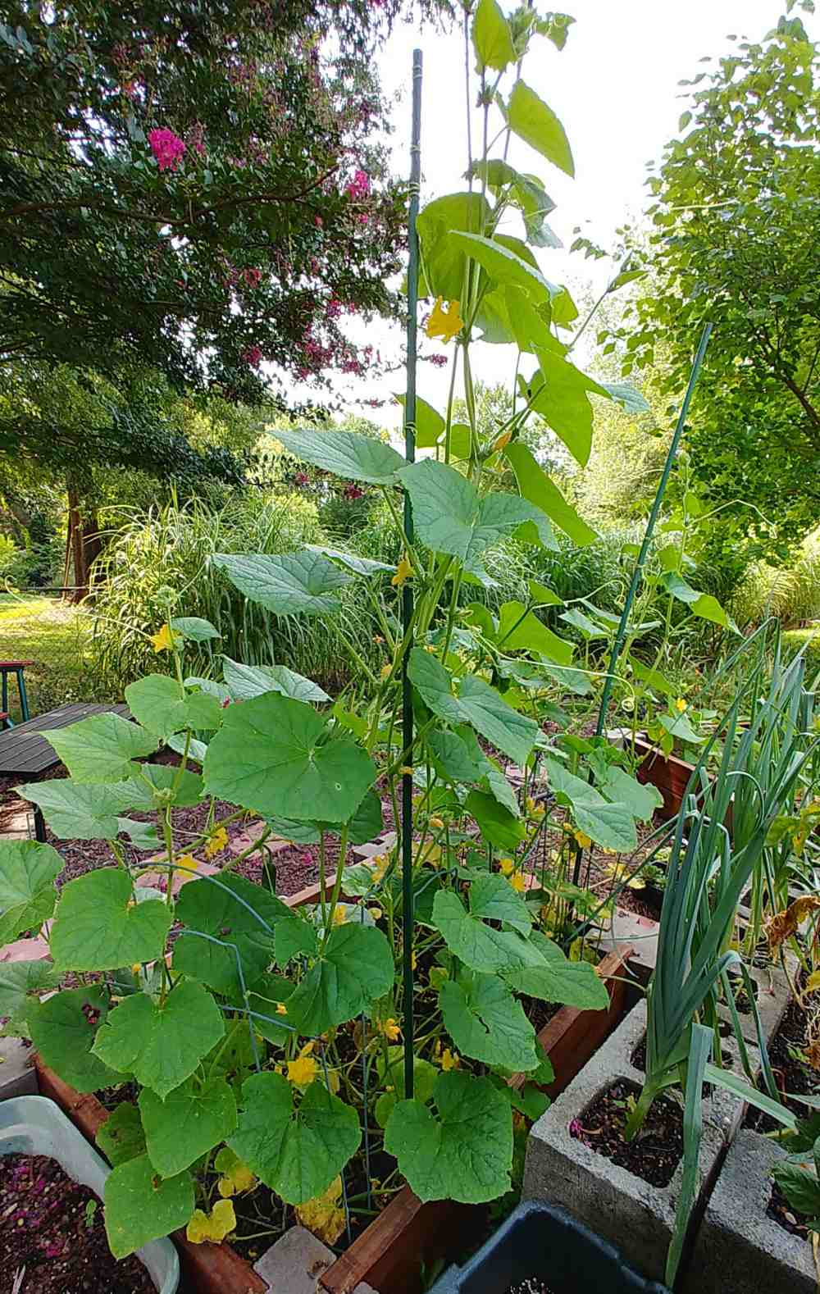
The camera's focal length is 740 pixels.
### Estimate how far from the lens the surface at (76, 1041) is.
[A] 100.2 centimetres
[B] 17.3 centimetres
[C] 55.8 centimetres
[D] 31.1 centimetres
A

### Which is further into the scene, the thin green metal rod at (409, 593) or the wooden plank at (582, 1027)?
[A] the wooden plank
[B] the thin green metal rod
A

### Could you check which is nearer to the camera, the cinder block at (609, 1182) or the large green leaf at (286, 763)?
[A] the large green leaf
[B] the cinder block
A

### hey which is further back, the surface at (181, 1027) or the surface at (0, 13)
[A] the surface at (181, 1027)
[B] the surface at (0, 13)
B

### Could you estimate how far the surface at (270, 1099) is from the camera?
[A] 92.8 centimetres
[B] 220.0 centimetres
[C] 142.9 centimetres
A

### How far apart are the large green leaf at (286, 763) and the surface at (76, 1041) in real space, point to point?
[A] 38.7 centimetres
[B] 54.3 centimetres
B

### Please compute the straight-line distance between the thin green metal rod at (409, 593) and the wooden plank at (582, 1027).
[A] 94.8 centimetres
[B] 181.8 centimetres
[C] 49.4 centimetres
A

